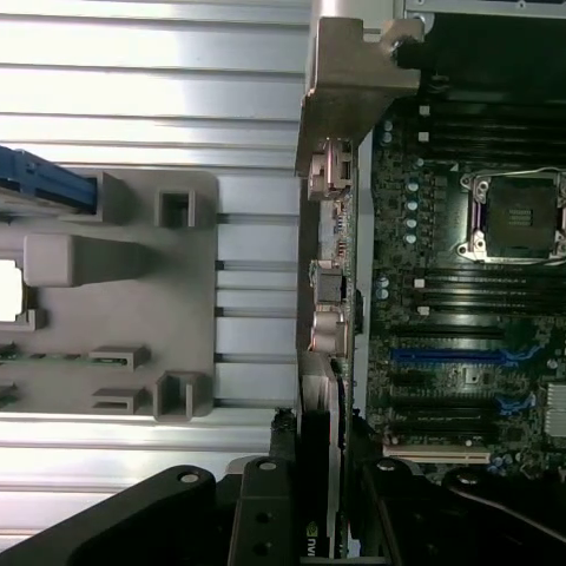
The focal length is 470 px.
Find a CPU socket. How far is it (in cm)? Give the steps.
Pixel: (519, 211)
Edge pixels: (516, 172), (516, 263)
Size in the image = 263 - 172 = 91 px
Physical size ≈ 7.4 cm
Depth = focal length × physical size / size in the image = 470 × 7.4 / 91 = 38.2 cm
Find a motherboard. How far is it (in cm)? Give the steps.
Pixel: (522, 347)
Edge pixels: (520, 474), (528, 106)
Size in the image = √((528 - 520)² + (474 - 106)²) = 368 px
Physical size ≈ 30.5 cm
Depth = focal length × physical size / size in the image = 470 × 30.5 / 368 = 39.0 cm
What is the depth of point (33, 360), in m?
0.373
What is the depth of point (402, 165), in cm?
37.4
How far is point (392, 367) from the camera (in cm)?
38.4
